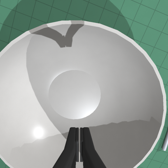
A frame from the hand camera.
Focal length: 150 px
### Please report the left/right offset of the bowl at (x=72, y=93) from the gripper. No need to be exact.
Maybe 1 cm to the left.

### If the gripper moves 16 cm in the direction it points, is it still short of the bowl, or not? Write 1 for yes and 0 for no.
0

